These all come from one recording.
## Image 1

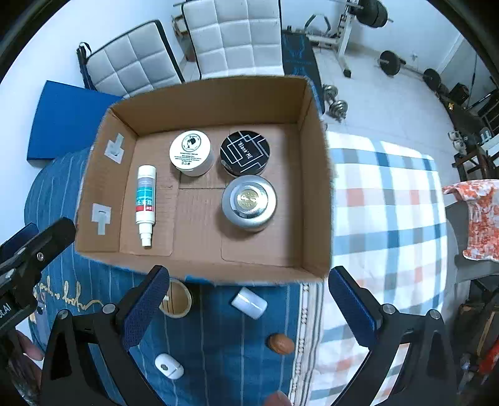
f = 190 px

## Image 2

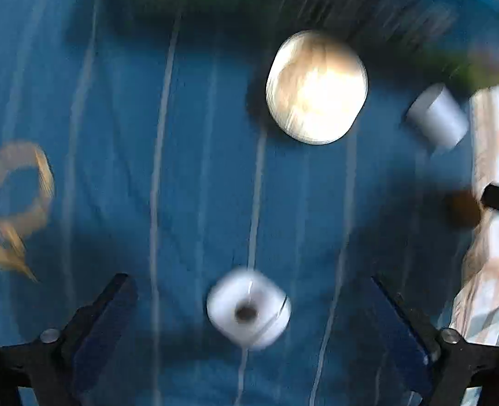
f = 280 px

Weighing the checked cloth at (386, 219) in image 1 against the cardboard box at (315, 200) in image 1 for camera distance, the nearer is the cardboard box.
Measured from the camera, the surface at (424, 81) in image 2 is 213 mm away.
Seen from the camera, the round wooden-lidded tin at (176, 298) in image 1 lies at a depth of 254 mm.
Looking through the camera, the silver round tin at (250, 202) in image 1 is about 234 mm away.
